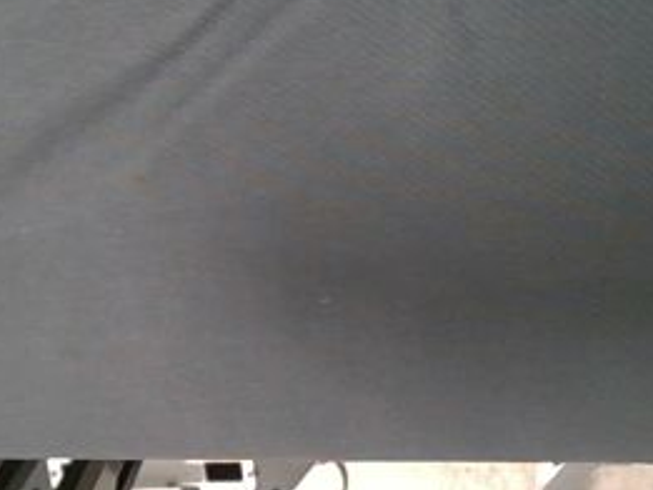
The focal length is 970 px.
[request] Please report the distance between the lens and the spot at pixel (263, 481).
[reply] 110.0 cm
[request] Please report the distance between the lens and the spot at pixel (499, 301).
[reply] 15.6 cm
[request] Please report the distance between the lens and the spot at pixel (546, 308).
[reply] 15.7 cm
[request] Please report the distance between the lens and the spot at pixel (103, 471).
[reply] 59.2 cm
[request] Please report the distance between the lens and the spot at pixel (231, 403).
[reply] 16.9 cm
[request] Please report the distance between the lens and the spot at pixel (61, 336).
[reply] 16.2 cm
